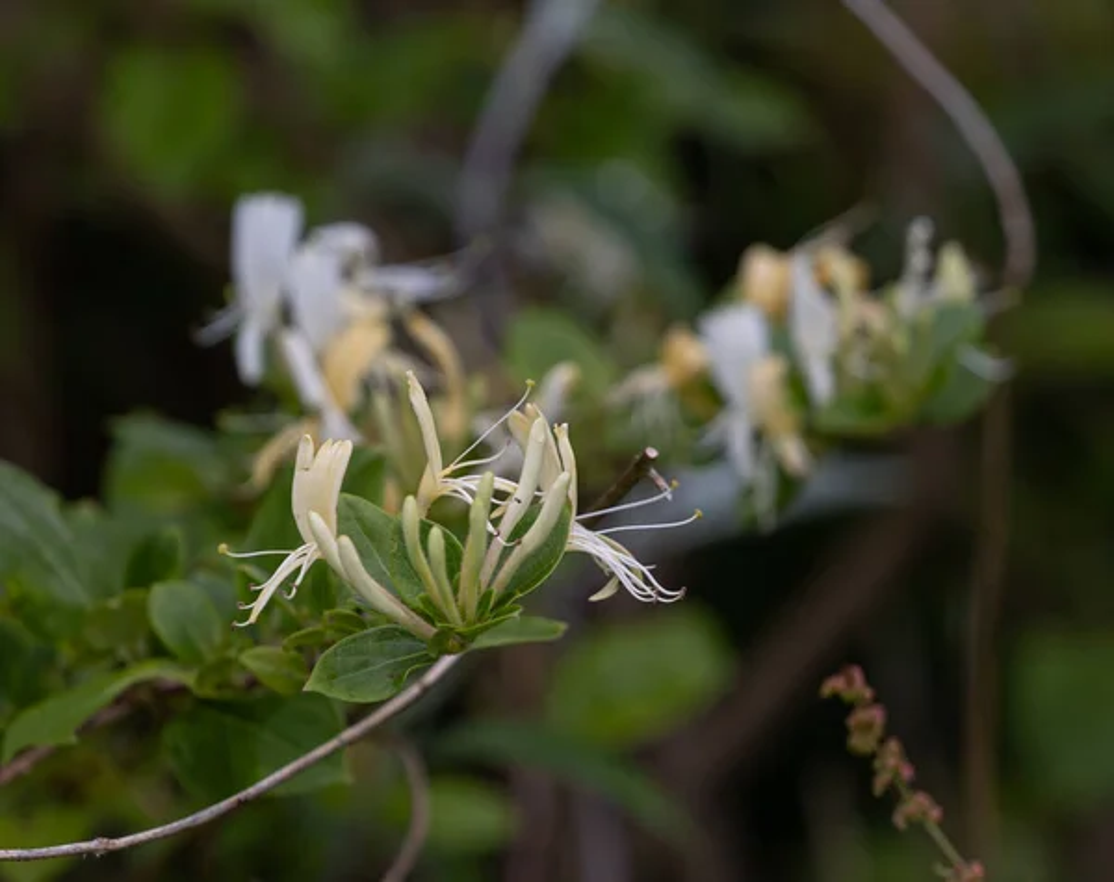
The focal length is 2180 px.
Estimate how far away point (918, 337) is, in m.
0.372
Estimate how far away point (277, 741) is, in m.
0.300
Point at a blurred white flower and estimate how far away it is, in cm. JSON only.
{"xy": [257, 277], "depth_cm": 37.8}
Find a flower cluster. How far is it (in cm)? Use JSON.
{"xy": [437, 554], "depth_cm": 25.6}
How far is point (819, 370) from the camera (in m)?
0.381
